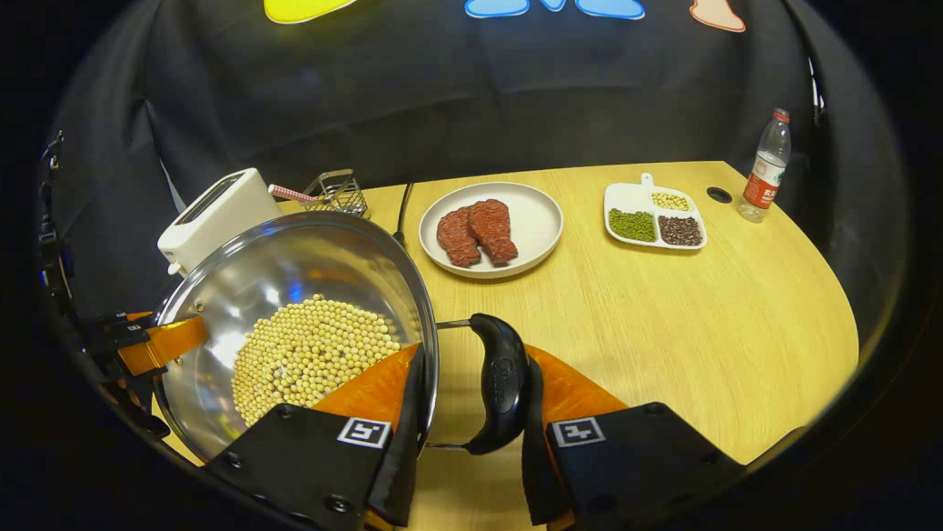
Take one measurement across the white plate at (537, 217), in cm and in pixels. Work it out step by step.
Real size ≈ 20.7 cm
Edge pixels: (419, 230), (561, 230)
Apparent size = 561 − 419 = 142 px
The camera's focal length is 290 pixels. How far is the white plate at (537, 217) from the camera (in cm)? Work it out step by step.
Distance = focal length × real size / apparent size = 290 × 20.7 / 142 = 42.3 cm
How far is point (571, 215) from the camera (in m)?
0.45
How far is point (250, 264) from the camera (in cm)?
21.8
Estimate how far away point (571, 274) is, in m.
0.35
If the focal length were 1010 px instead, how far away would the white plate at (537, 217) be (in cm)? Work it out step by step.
Distance = focal length × real size / apparent size = 1010 × 20.7 / 142 = 147.2 cm
